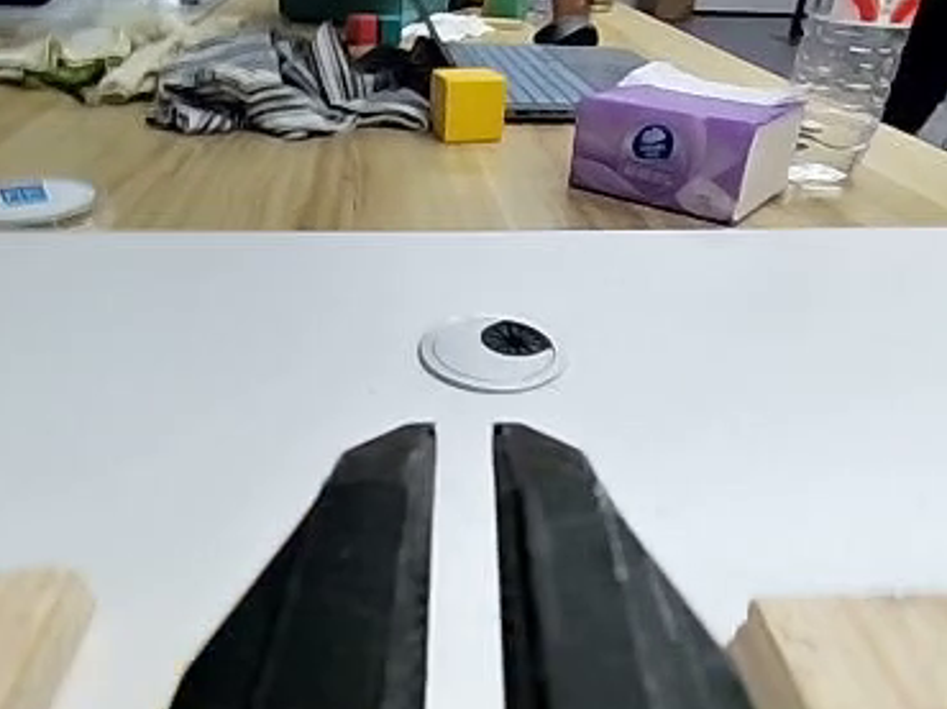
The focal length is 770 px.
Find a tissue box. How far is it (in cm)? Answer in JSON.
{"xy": [707, 157], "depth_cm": 46.0}
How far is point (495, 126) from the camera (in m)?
0.595
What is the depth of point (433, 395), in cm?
27.2
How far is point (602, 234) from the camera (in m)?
0.398
